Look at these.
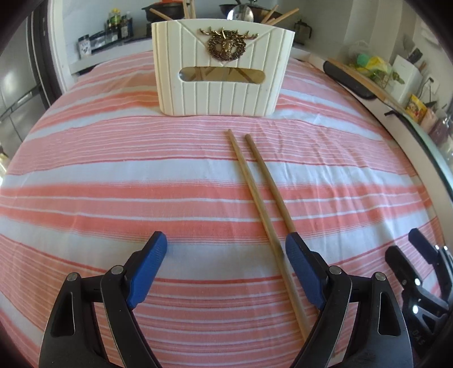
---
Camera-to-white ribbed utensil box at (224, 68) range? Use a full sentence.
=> Along the camera's viewing axis, the white ribbed utensil box at (224, 68) is 15.8 cm out.
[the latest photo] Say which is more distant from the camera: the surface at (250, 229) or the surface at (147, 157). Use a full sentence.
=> Of the surface at (250, 229) and the surface at (147, 157), the camera is farther from the surface at (147, 157).
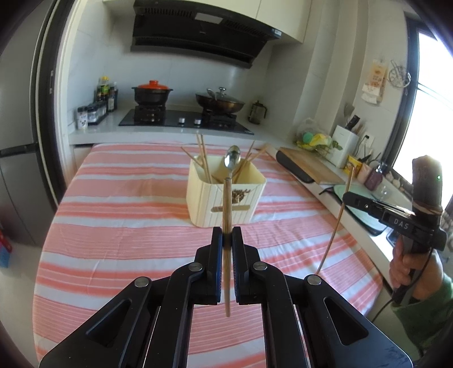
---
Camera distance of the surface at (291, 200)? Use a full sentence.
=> Looking through the camera, the surface at (291, 200) is about 58.2 cm away.
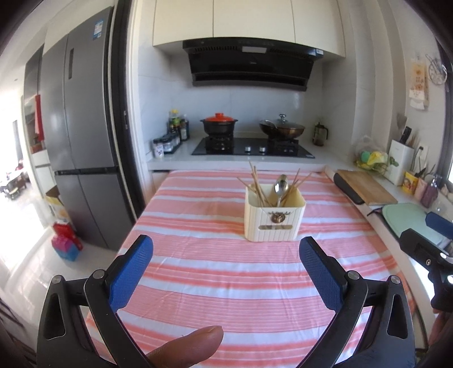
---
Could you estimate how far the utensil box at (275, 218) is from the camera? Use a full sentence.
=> The camera sees the utensil box at (275, 218) at a depth of 43.6 cm.
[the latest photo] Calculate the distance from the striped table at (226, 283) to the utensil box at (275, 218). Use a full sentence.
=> The actual distance between the striped table at (226, 283) and the utensil box at (275, 218) is close to 20.4 cm.
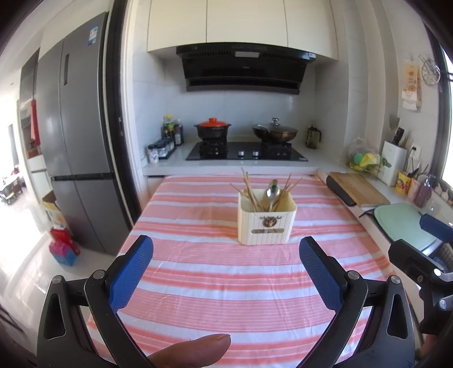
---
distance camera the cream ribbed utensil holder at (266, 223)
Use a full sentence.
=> From the lens, the cream ribbed utensil holder at (266, 223) is about 46.0 cm away.
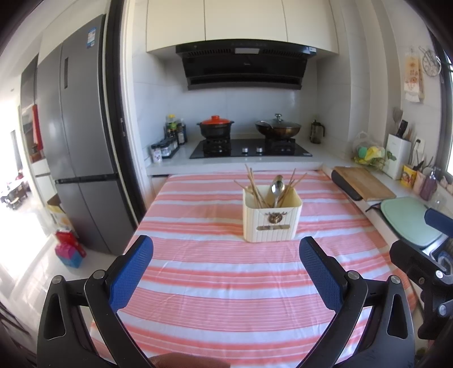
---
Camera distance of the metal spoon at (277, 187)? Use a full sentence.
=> As far as I can tell, the metal spoon at (277, 187) is 52.3 cm from the camera.
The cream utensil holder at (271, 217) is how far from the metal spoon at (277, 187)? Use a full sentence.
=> Going straight from the metal spoon at (277, 187) to the cream utensil holder at (271, 217) covers 12.1 cm.
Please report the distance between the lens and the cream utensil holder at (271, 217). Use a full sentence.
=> From where the picture was taken, the cream utensil holder at (271, 217) is about 44.2 cm away.
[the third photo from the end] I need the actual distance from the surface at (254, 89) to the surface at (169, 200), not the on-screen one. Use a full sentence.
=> The distance from the surface at (254, 89) to the surface at (169, 200) is 108.5 cm.
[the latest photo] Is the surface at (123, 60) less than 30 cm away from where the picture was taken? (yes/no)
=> No.
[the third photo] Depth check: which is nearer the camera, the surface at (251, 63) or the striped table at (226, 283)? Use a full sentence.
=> In the comparison between the surface at (251, 63) and the striped table at (226, 283), the closer to the camera is the striped table at (226, 283).
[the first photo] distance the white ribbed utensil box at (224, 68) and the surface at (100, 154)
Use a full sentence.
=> The estimated distance from the surface at (100, 154) to the white ribbed utensil box at (224, 68) is 16.6 cm.
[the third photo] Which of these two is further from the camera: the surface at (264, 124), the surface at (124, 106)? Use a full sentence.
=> Of the surface at (264, 124) and the surface at (124, 106), the one sitting further away is the surface at (264, 124).
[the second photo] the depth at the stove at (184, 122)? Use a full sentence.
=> The distance between the camera and the stove at (184, 122) comes out to 85.6 cm.
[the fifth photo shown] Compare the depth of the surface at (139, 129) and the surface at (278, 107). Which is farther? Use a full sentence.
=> Between the surface at (278, 107) and the surface at (139, 129), the one that lies farther from the camera is the surface at (278, 107).
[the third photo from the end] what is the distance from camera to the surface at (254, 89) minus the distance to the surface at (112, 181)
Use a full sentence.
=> The camera's distance to the surface at (254, 89) is greater than its distance to the surface at (112, 181) by 29.8 cm.
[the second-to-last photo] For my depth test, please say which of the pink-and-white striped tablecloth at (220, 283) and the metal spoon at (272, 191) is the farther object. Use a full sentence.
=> Comparing how far the pink-and-white striped tablecloth at (220, 283) and the metal spoon at (272, 191) are from the camera, the farther is the metal spoon.
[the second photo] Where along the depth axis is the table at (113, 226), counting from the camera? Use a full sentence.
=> The estimated depth of the table at (113, 226) from the camera is 32.6 cm.
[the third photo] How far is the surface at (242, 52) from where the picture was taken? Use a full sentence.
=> As far as I can tell, the surface at (242, 52) is 90.6 cm from the camera.
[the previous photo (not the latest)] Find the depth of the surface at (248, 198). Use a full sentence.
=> The distance between the camera and the surface at (248, 198) comes out to 54.4 cm.
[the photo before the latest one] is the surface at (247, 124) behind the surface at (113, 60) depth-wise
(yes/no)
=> Yes.
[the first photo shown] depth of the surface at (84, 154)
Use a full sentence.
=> The distance between the camera and the surface at (84, 154) comes out to 15.7 cm.
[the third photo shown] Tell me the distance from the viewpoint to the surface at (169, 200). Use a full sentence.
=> In camera coordinates, the surface at (169, 200) has a depth of 67.3 cm.
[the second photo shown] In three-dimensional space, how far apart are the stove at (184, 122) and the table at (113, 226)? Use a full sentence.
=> The estimated distance from the table at (113, 226) to the stove at (184, 122) is 68.4 cm.
